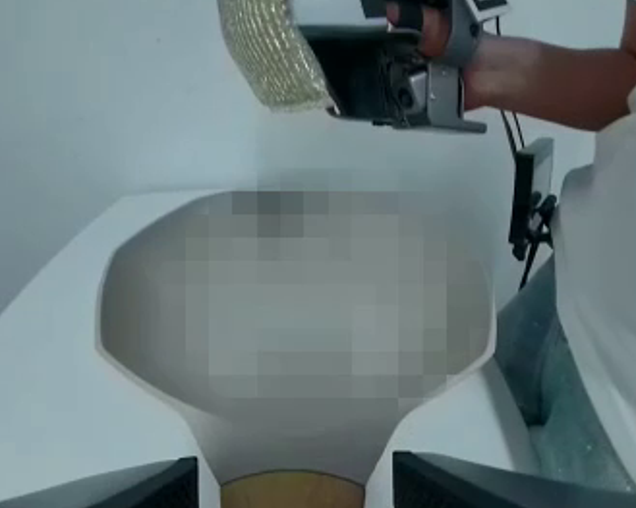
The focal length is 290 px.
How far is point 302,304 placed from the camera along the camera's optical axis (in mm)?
312

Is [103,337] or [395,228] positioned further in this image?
[395,228]

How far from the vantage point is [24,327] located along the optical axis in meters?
0.266

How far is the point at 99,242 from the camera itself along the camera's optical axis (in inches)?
17.22

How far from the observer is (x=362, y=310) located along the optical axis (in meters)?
0.305

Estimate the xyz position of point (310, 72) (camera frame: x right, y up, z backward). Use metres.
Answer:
(-0.003, 0.112, -0.173)

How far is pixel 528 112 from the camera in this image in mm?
236

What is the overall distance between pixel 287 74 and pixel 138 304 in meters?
0.212

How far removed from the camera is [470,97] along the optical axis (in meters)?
0.229

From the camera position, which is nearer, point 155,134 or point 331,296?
point 331,296

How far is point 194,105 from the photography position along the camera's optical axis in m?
0.547

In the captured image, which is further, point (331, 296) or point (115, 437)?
point (331, 296)

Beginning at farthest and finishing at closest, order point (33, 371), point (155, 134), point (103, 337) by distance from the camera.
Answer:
point (155, 134)
point (33, 371)
point (103, 337)

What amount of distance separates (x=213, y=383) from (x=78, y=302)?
253mm

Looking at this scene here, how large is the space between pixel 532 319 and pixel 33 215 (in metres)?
1.097

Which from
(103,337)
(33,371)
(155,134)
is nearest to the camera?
(103,337)

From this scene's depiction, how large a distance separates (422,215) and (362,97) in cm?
13.5

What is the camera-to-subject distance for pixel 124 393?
215 mm

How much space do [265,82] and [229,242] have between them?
19.3 centimetres

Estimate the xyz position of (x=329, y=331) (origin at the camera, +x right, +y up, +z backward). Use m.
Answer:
(0.012, -0.076, -0.283)

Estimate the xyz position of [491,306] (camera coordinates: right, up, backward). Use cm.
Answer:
(12.5, -3.3, -19.2)

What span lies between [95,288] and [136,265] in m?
0.168

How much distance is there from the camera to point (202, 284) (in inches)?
11.89
